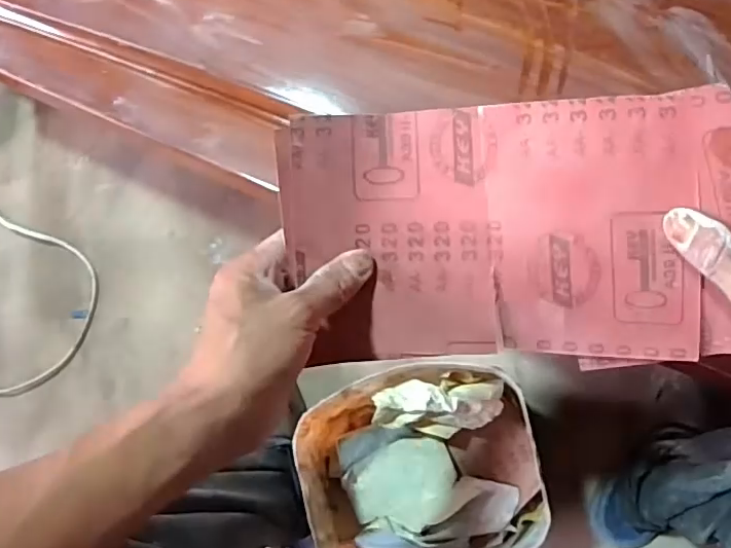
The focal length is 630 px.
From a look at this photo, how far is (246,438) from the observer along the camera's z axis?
30.5cm

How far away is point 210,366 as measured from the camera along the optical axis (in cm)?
29.5

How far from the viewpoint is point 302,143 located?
13.84 inches

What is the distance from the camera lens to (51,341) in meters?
0.819

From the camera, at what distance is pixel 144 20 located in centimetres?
63.3

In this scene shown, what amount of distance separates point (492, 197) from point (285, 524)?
1.373ft

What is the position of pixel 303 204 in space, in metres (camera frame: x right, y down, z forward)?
(-0.035, -0.039, 0.356)

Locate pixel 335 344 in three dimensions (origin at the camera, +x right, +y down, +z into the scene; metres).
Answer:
(-0.018, 0.043, 0.378)

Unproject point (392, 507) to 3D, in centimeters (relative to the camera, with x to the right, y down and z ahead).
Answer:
(2.5, 24.0, 61.9)

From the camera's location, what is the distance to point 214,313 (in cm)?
31.6

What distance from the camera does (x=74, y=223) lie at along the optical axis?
0.847 m

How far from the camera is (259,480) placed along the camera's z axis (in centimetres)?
57.2

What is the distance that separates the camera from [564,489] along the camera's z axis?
66.5 cm

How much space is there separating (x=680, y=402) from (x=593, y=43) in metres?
0.387
